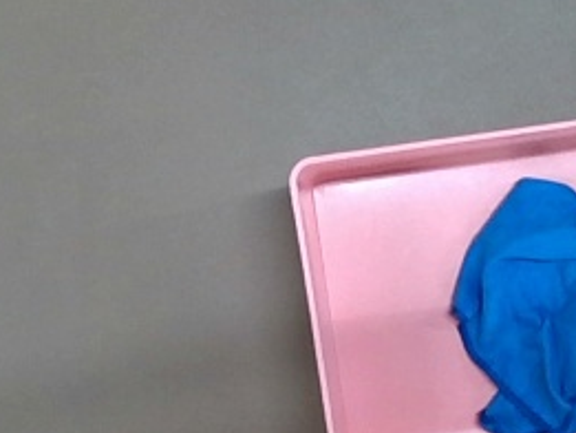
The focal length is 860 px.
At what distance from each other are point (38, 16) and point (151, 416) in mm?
290

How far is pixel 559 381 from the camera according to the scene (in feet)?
1.873

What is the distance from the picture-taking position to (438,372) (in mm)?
610

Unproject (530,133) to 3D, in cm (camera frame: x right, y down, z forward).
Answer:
(14.7, -4.9, 52.3)

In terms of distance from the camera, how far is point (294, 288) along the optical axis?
61.3 cm

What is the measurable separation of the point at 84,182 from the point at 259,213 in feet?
0.409

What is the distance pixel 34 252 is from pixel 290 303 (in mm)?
187

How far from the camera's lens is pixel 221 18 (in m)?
0.612

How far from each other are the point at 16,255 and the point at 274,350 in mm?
197

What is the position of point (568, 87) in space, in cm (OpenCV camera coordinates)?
(19.5, -8.8, 60.0)

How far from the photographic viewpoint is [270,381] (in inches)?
24.21

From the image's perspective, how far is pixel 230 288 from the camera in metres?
0.615

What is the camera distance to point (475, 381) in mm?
609

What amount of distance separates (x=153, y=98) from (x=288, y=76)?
9.5 cm

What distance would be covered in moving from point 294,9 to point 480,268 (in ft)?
0.715

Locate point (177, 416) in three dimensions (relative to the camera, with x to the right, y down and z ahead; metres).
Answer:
(-0.081, 0.147, 0.618)

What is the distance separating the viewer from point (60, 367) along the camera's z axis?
0.622 meters

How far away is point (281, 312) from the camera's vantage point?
0.614m
